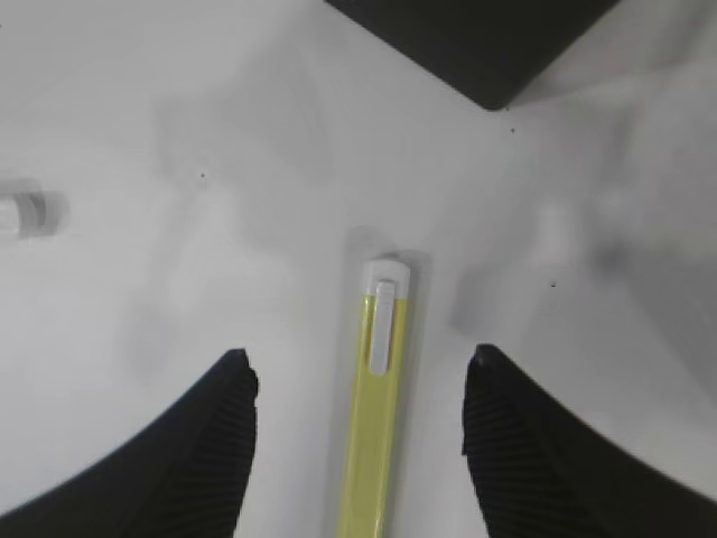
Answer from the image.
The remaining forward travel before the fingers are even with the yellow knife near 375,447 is 1.5 inches.
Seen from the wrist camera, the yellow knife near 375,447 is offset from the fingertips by 0.3 inches right.
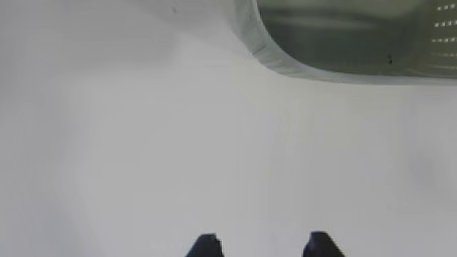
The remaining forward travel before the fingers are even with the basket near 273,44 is 4.3 inches.
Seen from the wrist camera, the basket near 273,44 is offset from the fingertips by 0.3 inches right.
